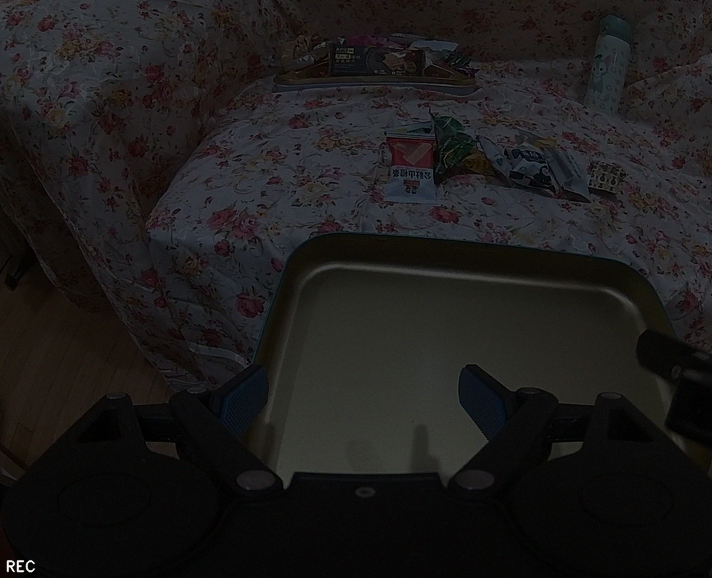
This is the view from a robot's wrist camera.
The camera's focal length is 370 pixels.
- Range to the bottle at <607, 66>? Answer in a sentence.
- The bottle at <607, 66> sits 426 mm from the camera.
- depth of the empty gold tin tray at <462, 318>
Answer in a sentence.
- Along the camera's viewing axis, the empty gold tin tray at <462, 318> is 270 mm out.
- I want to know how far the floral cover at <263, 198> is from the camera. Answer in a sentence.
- The camera sees the floral cover at <263, 198> at a depth of 341 mm.
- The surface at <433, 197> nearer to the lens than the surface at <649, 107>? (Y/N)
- Y
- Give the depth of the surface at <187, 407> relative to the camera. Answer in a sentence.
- The range from the camera to the surface at <187, 407> is 85 mm.
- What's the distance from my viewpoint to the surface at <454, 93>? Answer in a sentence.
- The estimated depth of the surface at <454, 93> from the camera is 462 mm.
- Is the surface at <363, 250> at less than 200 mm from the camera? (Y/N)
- N
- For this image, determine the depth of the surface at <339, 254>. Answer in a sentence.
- The camera sees the surface at <339, 254> at a depth of 301 mm.
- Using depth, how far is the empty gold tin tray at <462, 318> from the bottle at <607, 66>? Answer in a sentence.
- Between the empty gold tin tray at <462, 318> and the bottle at <607, 66>, the distance is 537 mm.
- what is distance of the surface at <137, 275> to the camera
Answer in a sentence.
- In camera coordinates, the surface at <137, 275> has a depth of 373 mm.
